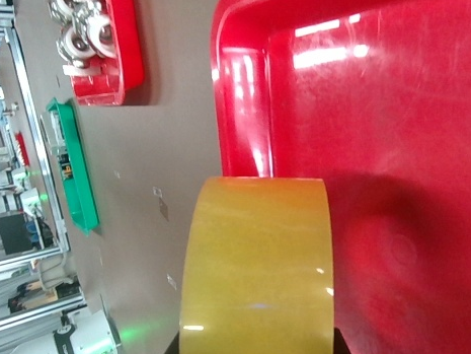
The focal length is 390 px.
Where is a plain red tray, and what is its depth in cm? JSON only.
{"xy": [437, 86], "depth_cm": 16.3}
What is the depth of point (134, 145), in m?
0.553
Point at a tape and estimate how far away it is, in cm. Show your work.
Position in the image: (257, 288)
Endpoints: (181, 308), (332, 308)
Apparent size = 332 - 181 = 151 px
Real size ≈ 5.0 cm
Depth = focal length · real size / apparent size = 390 · 5.0 / 151 = 12.9 cm
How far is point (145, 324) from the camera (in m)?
0.767
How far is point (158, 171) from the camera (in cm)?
49.1
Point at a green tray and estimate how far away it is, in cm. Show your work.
Position in the image: (88, 215)
Endpoints: (56, 99), (88, 233)
Apparent size = √((88 - 56)² + (233 - 99)²) = 138 px
Real size ≈ 31.5 cm
Depth = focal length · real size / apparent size = 390 · 31.5 / 138 = 89.0 cm
